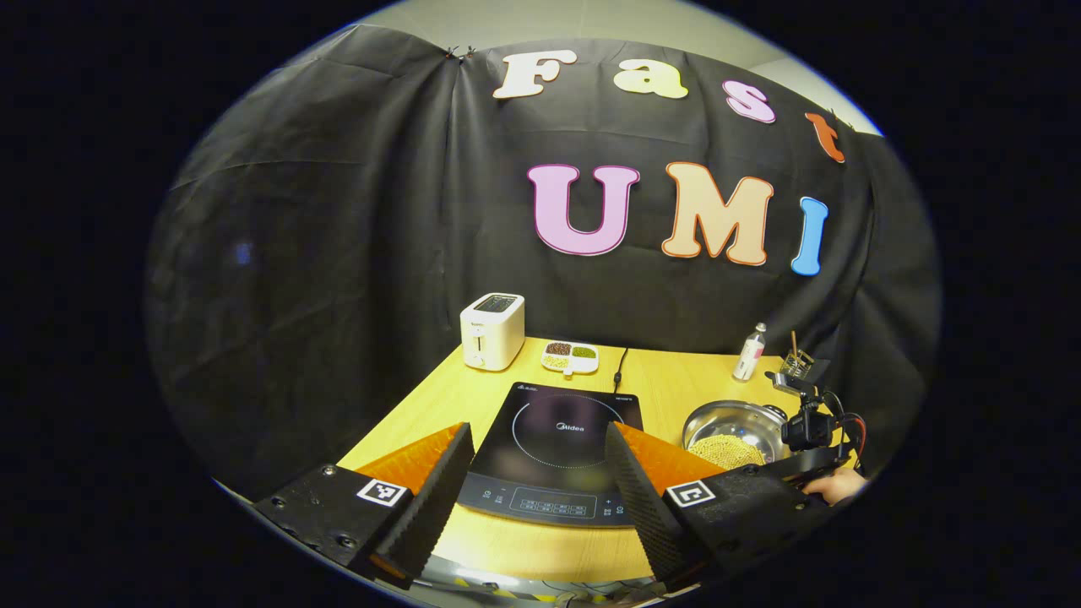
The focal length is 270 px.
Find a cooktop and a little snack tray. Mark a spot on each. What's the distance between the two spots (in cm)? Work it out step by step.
Cooktop: pixel (554, 451), depth ≈ 37.0 cm
Little snack tray: pixel (569, 355), depth ≈ 72.2 cm
Gap in the image plane ≈ 12.1 cm
Depth gap = 72.2 − 37.0 = 35.2 cm
Straight-line distance = √(gap in the image plane² + depth gap²) = √(12.1² + 35.2²) = 37.2 cm
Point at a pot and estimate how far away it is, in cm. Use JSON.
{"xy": [734, 431], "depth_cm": 36.4}
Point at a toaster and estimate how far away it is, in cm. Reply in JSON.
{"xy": [491, 332], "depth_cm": 60.8}
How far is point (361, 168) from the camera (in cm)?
47.1
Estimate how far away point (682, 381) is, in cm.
60.7
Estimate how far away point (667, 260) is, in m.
0.676
